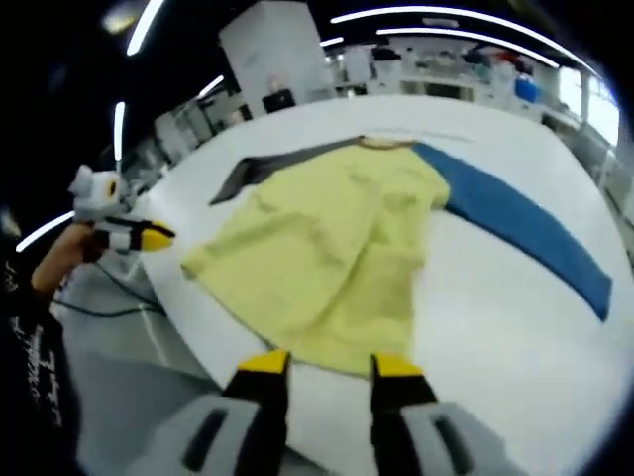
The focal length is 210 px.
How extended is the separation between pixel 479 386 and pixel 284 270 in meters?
0.226

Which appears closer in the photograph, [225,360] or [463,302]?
[463,302]

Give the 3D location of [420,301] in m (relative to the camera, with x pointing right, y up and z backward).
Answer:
(0.084, -0.039, -0.169)

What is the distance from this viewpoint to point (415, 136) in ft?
1.258

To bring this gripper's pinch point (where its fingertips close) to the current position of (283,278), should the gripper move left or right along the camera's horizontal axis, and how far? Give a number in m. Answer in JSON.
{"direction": "left", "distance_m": 0.058}

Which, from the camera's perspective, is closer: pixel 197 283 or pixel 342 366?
pixel 342 366

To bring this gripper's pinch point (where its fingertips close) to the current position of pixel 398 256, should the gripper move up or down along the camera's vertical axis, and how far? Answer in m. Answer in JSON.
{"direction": "up", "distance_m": 0.057}

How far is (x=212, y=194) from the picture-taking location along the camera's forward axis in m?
0.463

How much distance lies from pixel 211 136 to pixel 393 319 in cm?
639.9

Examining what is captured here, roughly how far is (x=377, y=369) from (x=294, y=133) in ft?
2.345

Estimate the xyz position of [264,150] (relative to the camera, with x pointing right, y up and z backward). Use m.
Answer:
(-0.190, 0.336, -0.565)

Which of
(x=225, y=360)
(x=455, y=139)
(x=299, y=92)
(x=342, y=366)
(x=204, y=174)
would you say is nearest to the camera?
(x=342, y=366)

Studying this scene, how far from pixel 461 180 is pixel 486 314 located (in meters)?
0.206

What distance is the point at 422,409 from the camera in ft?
0.181

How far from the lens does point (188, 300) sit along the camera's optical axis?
0.813 ft

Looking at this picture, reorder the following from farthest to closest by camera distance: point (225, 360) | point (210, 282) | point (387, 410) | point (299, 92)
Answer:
1. point (299, 92)
2. point (210, 282)
3. point (225, 360)
4. point (387, 410)

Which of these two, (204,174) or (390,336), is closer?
(390,336)

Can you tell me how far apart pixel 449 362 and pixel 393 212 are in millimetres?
179

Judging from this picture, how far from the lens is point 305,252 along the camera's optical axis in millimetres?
240

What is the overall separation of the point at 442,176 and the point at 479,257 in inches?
6.02

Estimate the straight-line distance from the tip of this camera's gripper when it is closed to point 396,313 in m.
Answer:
0.064

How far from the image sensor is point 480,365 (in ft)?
0.382

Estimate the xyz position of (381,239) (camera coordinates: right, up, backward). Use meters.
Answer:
(0.061, 0.021, -0.221)

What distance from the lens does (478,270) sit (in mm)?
167

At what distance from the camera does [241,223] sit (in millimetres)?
321

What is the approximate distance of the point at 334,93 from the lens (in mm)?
2263

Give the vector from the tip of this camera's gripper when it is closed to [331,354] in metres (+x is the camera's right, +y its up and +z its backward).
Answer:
(-0.007, -0.025, -0.033)
